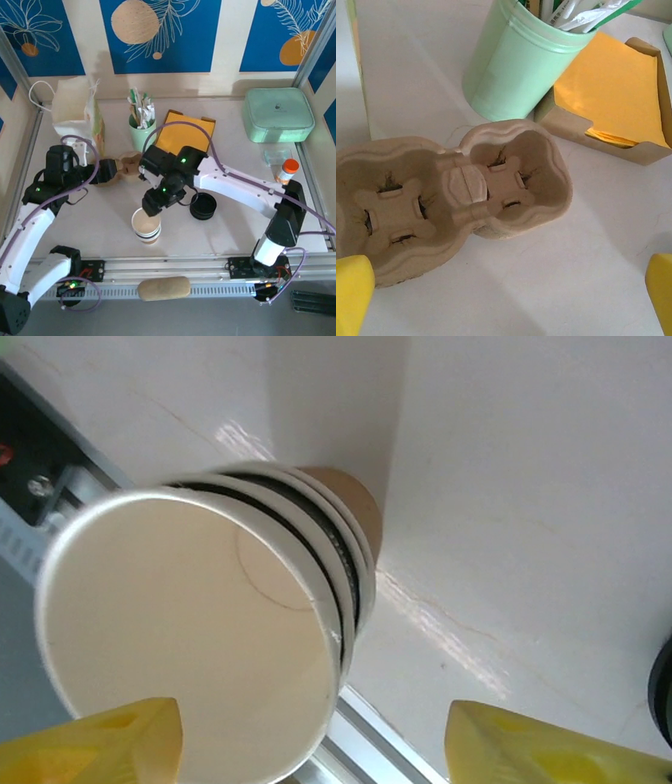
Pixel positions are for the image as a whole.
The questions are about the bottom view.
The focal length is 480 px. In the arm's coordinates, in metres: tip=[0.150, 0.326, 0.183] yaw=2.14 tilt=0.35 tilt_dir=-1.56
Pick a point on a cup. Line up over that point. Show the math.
Cup: pixel (208, 626)
Where the gripper would land: (345, 661)
Gap right in the picture ≈ -0.069 m
Gap up in the picture ≈ -0.023 m (as if seen from straight overhead; perspective puts the point's pixel above the landing spot)
Picture right, in the arm's axes = (cos(yaw), sin(yaw)) = (cos(2.14), sin(2.14)) = (-0.539, 0.842)
Picture up, in the arm's axes = (-sin(yaw), cos(yaw)) = (-0.842, -0.539)
Move = gap right × picture right + gap up × picture up = -0.069 × (-0.539, 0.842) + (-0.023) × (-0.842, -0.539) = (0.057, -0.046) m
Goal = tip + move = (0.150, 0.326) + (0.057, -0.046) = (0.207, 0.280) m
Length of the move = √(0.057² + (-0.046)²) = 0.073 m
Lined up before the move (within 0.02 m)? 0.073 ≥ 0.02, so no
